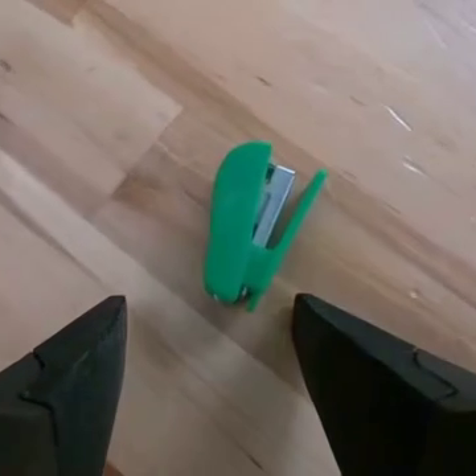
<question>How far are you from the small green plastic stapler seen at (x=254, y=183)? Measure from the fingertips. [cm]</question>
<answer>3 cm.</answer>
